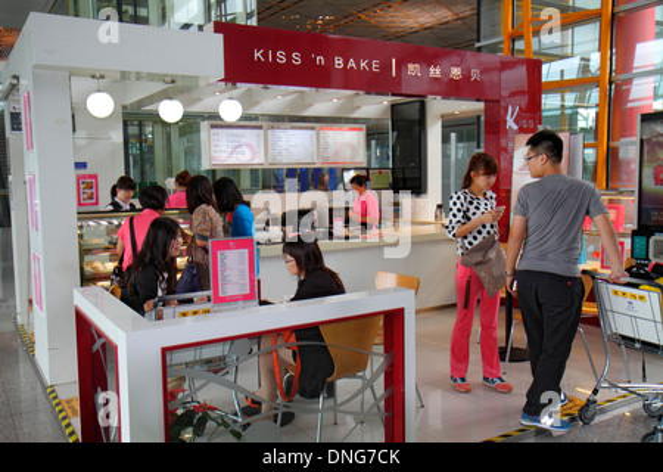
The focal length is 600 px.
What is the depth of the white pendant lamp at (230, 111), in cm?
670.1
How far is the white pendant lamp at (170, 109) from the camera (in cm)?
655.9
